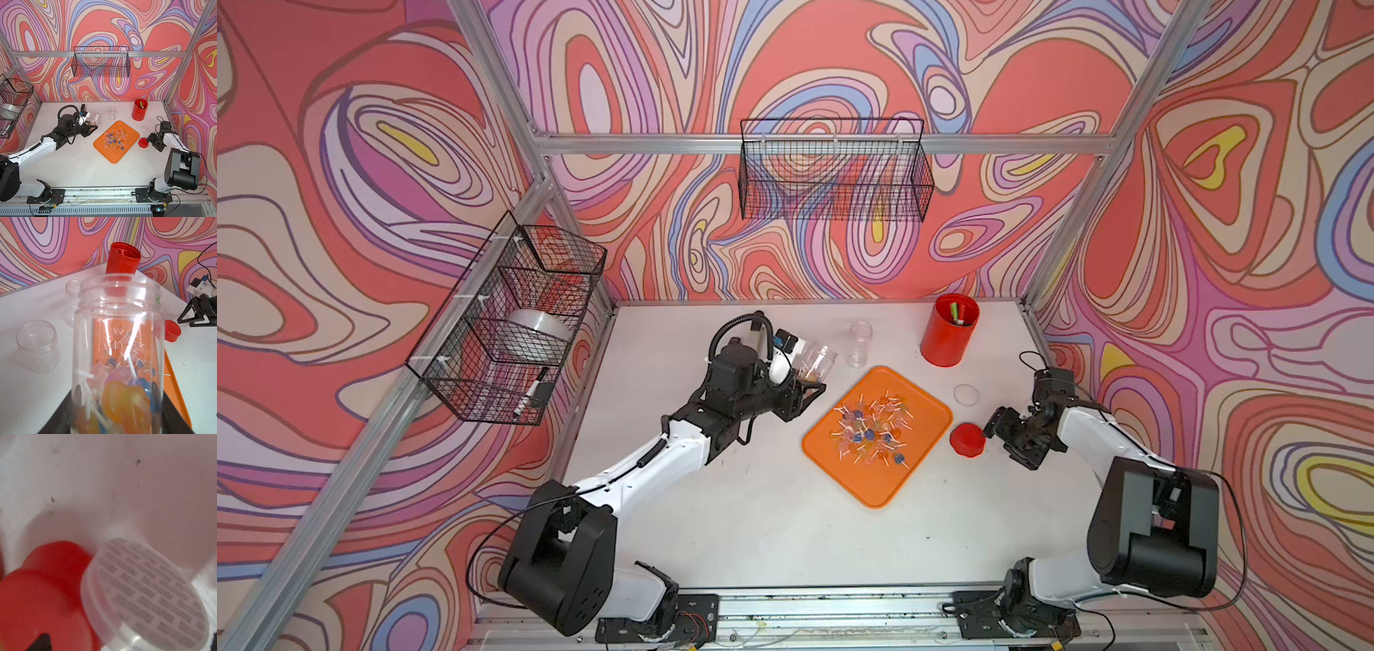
- Tell me how far into the scene the spot at (33, 457) sits, measured from the camera.
1) 0.131 meters 2) 0.275 meters
- 1) 0.131 meters
- Work out how far the spot at (98, 648) is from the camera's viewpoint.
1) 0.125 meters 2) 0.213 meters
- 1) 0.125 meters
- So how far is the spot at (31, 575) from the spot at (104, 512)?
1) 0.048 meters 2) 0.032 meters
- 1) 0.048 meters
- Which one is more distant from the lens: the spot at (26, 485) or the spot at (152, 530)?
1) the spot at (152, 530) 2) the spot at (26, 485)
- 2) the spot at (26, 485)
